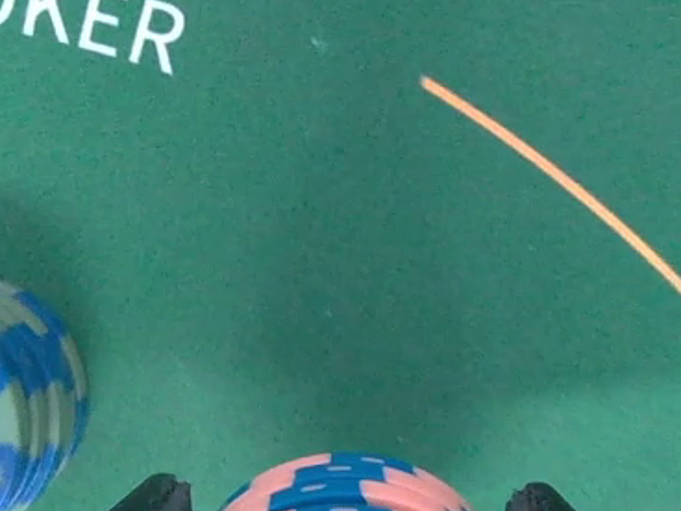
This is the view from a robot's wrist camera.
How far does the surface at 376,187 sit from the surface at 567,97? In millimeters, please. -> Looks like 32 millimeters.
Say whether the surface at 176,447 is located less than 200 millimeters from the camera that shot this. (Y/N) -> Y
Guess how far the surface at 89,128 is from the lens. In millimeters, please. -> Estimated at 114 millimeters.
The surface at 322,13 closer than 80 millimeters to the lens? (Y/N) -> N
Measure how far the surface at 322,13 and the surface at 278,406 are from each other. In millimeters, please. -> About 61 millimeters apart.
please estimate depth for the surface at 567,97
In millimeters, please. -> That's 109 millimeters.
